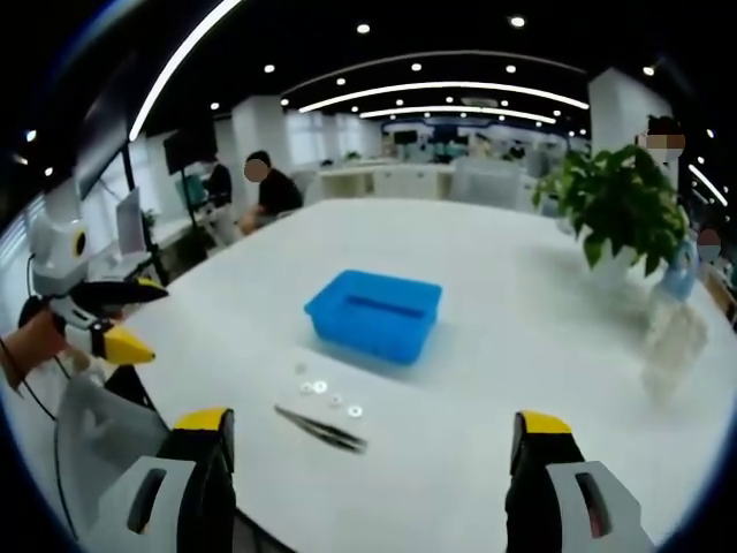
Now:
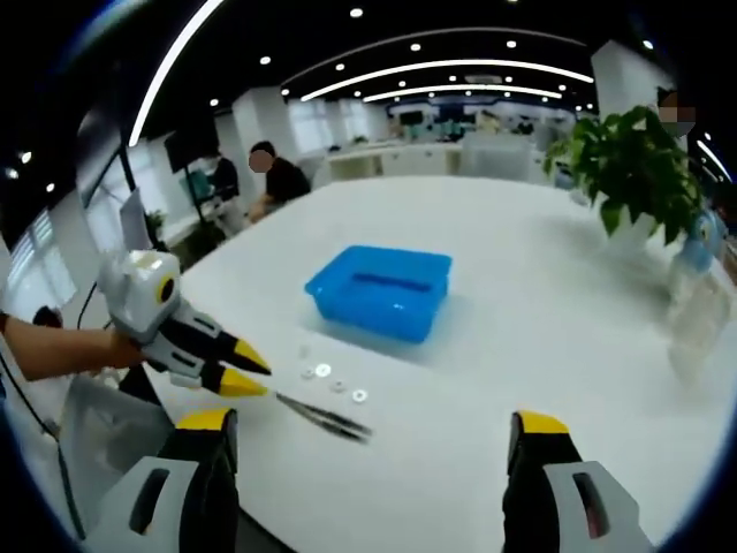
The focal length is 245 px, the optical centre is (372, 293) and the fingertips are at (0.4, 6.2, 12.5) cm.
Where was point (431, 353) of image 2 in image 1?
[421, 373]
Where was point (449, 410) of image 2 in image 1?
[438, 424]
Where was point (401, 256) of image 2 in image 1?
[394, 283]
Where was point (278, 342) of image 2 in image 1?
[275, 358]
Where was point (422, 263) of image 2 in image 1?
[414, 290]
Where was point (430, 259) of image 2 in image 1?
[422, 288]
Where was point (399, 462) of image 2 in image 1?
[392, 470]
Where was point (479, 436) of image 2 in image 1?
[468, 449]
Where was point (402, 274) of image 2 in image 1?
[395, 300]
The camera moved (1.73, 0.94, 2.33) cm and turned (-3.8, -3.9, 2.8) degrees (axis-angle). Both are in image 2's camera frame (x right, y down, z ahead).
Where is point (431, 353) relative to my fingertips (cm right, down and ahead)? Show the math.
Same point in image 1: (421, 373)
Lens distortion: small
With the camera's turn undone = (421, 373) rotated by (3.8, 3.9, -2.8) degrees = (441, 354)
Parallax in x = 441 - 431 = 10 px
Pixels from centre = 441 - 372 = 69 px
Depth = (focal length · move right - pixels from centre · move ahead) / parallax = (245 · 1.73 - 69 · 2.33) / 10 = (423.85 - 160.77) / 10 = 263.08 / 10 = 26.3 cm
Right of the camera ≈ 6.6 cm
Down from the camera ≈ 6.7 cm
Offset = (right, down, depth) - fingertips = (6.6, 6.7, 26.3) - (0.4, 6.2, 12.5) = (6.2, 0.5, 13.8) cm
Between the fingers? no
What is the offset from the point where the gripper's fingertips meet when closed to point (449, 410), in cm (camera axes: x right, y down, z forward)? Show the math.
Same point in image 1: (438, 424)
Lens distortion: large, but it mostly cancels out here
With the camera's turn undone = (438, 424) rotated by (3.8, 3.9, -2.8) degrees = (460, 403)
Parallax in x = 460 - 449 = 11 px
Pixels from centre = 460 - 372 = 88 px
Depth = (focal length · move right - pixels from centre · move ahead) / parallax = (245 · 1.73 - 88 · 2.33) / 11 = (423.85 - 205.04) / 11 = 218.81 / 11 = 19.9 cm
Right of the camera ≈ 7.1 cm
Down from the camera ≈ 10.8 cm
Offset = (right, down, depth) - fingertips = (7.1, 10.8, 19.9) - (0.4, 6.2, 12.5) = (6.7, 4.6, 7.4) cm
Between the fingers? no
